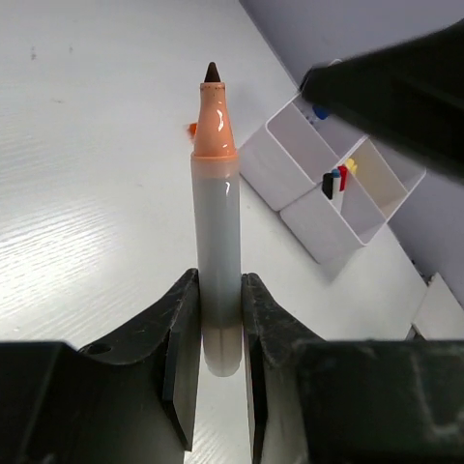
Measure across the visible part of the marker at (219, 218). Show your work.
Real size ≈ 1.4 cm
Opposite edges: (195, 220), (239, 218)
Size in pixels = √((239 - 195)² + (220 - 218)²) = 44 px
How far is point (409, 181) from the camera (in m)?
0.512
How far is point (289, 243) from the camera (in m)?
0.474
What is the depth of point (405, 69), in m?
0.145
